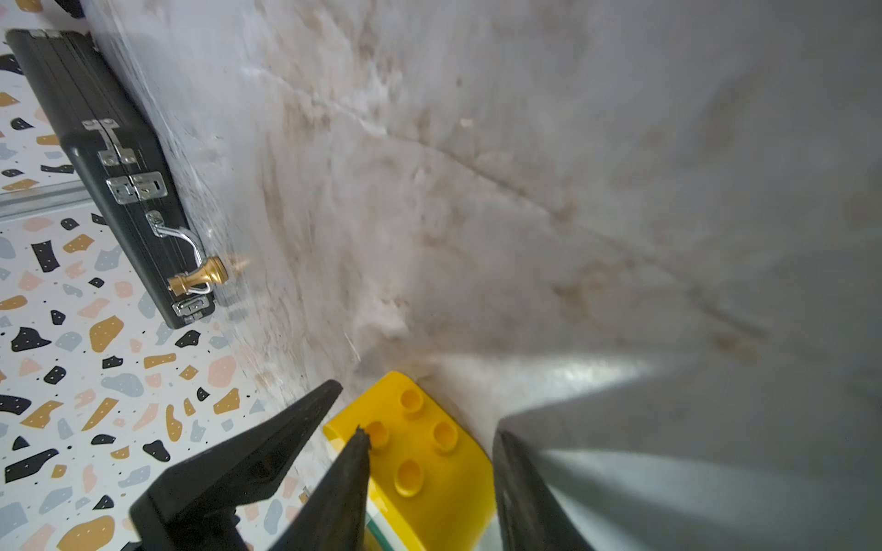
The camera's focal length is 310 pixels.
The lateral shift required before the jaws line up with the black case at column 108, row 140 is 29.4 centimetres to the left.
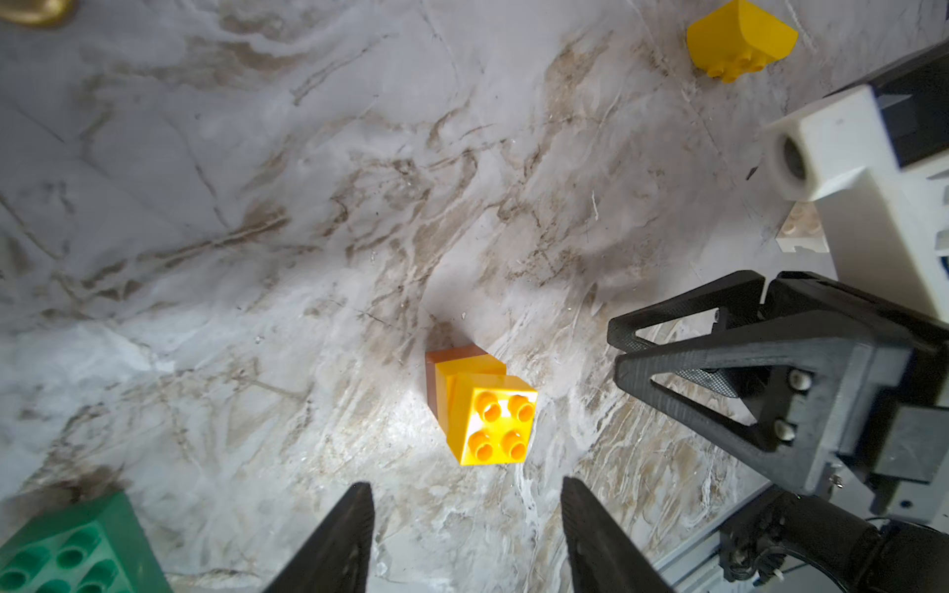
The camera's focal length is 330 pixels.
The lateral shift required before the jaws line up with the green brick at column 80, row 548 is 14.8 centimetres to the left.
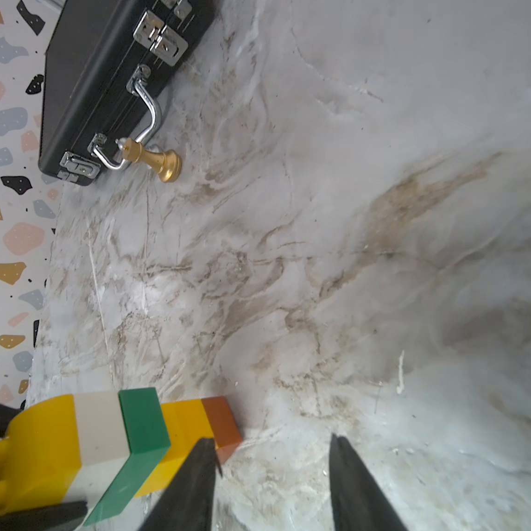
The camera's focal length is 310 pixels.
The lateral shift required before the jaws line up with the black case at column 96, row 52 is 16.9 centimetres to the left.
